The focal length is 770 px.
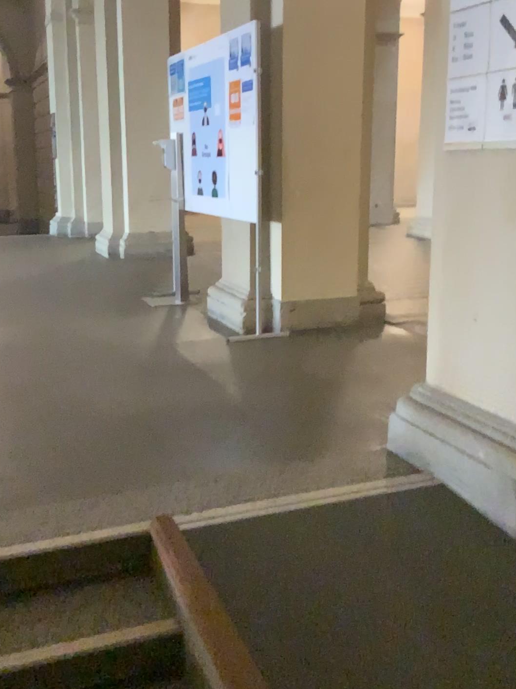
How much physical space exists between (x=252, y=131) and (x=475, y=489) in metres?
2.82

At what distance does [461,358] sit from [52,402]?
6.37 feet

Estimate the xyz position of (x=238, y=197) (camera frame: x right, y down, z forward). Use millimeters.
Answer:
(-122, -919, 4786)

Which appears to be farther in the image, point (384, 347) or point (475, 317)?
point (384, 347)

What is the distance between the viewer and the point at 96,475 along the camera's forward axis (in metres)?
2.85

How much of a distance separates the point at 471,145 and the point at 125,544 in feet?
5.62

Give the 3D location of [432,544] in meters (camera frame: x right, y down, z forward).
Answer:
(0.53, 0.61, 2.42)

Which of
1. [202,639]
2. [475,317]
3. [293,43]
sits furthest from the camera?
[293,43]

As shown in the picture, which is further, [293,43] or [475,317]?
[293,43]

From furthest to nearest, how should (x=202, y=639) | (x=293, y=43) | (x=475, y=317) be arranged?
1. (x=293, y=43)
2. (x=475, y=317)
3. (x=202, y=639)

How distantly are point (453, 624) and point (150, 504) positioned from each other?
1030 millimetres

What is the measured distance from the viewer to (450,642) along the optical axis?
200cm

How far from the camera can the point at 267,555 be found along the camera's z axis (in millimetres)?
2325

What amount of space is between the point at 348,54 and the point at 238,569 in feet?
11.9

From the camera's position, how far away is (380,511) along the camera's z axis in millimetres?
2604

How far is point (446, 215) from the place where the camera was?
2.73 metres

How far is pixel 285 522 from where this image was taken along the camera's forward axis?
2.50 metres

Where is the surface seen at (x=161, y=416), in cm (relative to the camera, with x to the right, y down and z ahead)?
(-43, 32, 349)

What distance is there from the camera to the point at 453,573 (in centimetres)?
228

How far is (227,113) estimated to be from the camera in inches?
184

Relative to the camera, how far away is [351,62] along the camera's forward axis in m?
4.88

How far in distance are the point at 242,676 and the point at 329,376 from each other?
97.4 inches
